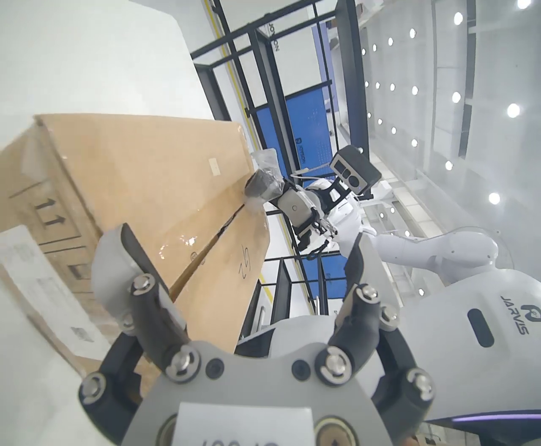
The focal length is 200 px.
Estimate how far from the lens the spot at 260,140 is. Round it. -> That's 3.1 m.
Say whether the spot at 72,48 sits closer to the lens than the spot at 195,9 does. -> yep
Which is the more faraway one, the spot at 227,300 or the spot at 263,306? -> The spot at 263,306 is further away.
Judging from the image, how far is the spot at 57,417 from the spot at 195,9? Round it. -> Around 3.1 m.
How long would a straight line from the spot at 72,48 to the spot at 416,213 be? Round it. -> My estimate is 5.5 m.
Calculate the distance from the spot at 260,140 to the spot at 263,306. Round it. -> Estimated: 2.4 m.
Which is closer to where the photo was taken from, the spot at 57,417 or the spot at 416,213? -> The spot at 57,417, by the look of it.
